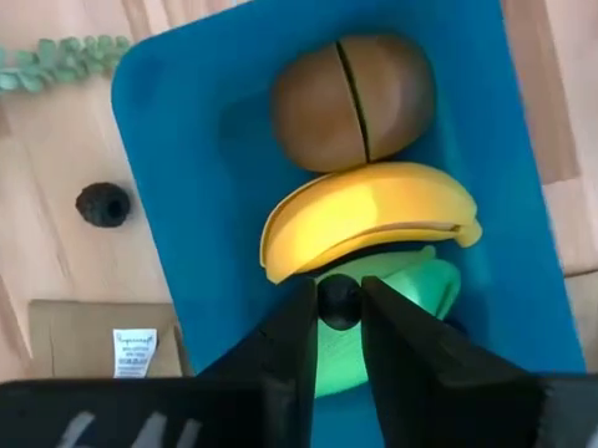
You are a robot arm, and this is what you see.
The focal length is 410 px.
Q: How far is the spot at pixel (384, 412) from where the picture was taken?
A: 8.2 centimetres
Q: How far away from the viewer does the tupperware at (172, 137) sit?
A: 16.4 centimetres
Q: What distance separates the banana at (369, 219) from the camera?
A: 15.9 centimetres
Q: Is the spot at pixel (120, 72) nearer the camera than the spot at pixel (444, 220), or is it the reverse?
A: The spot at pixel (120, 72)
